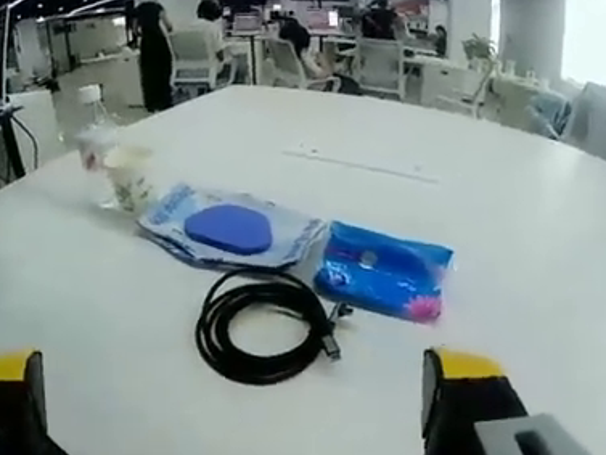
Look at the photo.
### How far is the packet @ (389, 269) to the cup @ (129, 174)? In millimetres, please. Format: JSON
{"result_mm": 324}

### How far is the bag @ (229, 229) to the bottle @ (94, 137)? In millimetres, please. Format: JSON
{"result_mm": 224}

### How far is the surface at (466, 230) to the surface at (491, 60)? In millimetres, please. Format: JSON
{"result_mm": 3367}

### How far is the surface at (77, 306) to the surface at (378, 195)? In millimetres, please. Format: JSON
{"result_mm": 426}

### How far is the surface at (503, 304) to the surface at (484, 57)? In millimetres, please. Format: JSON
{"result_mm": 3563}

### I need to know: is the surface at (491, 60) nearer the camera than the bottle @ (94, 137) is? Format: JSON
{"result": false}

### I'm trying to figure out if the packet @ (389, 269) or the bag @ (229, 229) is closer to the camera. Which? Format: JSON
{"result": "packet"}

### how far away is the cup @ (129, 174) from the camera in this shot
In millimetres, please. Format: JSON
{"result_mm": 378}

